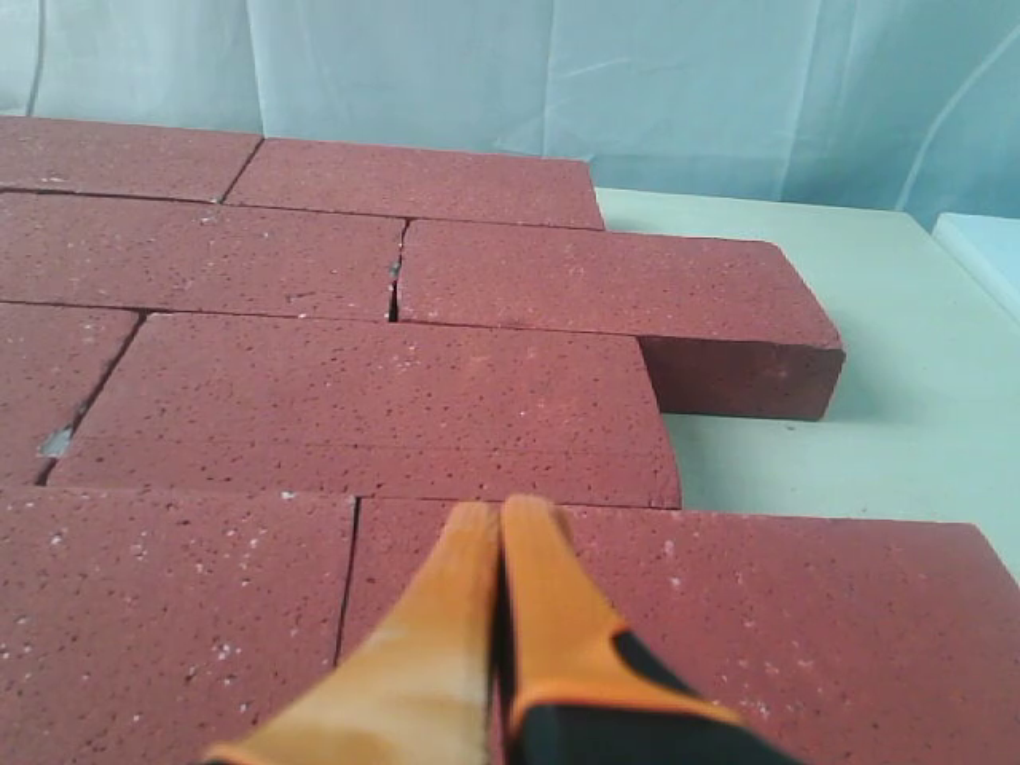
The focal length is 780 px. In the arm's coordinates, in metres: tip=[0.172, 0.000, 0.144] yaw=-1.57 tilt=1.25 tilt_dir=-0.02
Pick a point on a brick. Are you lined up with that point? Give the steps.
Brick: at (738, 338)
Going straight down, the gripper lands: below the image
Offset right in the image ≈ 0.131 m
Offset up in the image ≈ 0.245 m
Image right, in the arm's axes = (cos(yaw), sin(yaw)) = (cos(-1.57), sin(-1.57)) = (0.001, -1.000)
Image up, in the arm's axes = (-sin(yaw), cos(yaw)) = (1.000, 0.001)
Move = offset right × image right + offset up × image up = 0.131 × (0.001, -1.000) + 0.245 × (1.000, 0.001) = (0.245, -0.131) m
Target = tip + move = (0.172, 0.000) + (0.245, -0.131) = (0.417, -0.131) m
Length of the move = √(0.245² + (-0.131)²) = 0.278 m
Lined up (within 0.02 m)? 0.278 ≥ 0.02, so no
